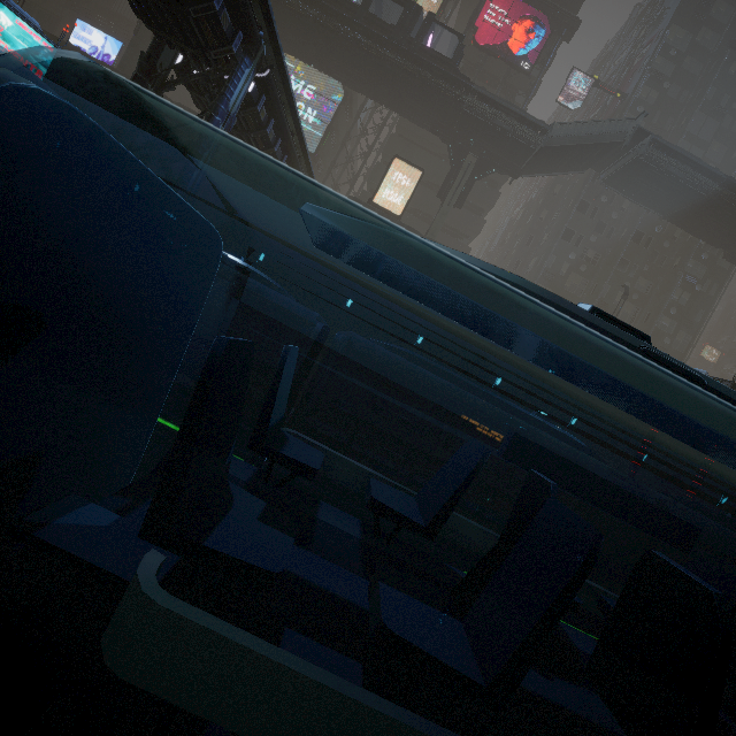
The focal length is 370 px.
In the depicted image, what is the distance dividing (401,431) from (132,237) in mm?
6452

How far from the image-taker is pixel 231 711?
1.02m

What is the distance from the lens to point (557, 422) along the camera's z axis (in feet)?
84.7

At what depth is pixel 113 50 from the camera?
3834 centimetres

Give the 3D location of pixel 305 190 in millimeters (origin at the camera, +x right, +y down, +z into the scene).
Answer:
(-3675, -10418, 21578)

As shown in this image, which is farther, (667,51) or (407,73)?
(667,51)

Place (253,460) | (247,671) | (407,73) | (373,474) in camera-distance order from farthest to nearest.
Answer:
(407,73) → (253,460) → (373,474) → (247,671)

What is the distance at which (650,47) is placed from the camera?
3588 centimetres

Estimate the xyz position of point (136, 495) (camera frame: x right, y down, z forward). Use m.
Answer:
(-1.34, 0.73, 2.12)

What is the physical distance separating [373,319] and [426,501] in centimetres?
2292

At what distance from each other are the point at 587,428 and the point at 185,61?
2906cm

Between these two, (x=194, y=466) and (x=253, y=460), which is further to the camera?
(x=253, y=460)

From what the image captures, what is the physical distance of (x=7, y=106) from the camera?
3.86 ft

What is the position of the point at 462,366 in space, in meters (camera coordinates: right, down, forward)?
(6.58, -0.12, 25.52)

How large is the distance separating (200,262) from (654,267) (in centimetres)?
4626

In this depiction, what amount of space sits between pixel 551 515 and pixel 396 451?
74.7ft

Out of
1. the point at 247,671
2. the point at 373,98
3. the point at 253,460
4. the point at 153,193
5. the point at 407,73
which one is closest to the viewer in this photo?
the point at 247,671

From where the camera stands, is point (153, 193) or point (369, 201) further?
point (369, 201)

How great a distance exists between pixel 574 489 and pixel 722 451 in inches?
49.2

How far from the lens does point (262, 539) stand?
146cm

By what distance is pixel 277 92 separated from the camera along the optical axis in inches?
543

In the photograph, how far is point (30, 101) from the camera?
1229 millimetres

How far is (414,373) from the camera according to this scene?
25.4 meters
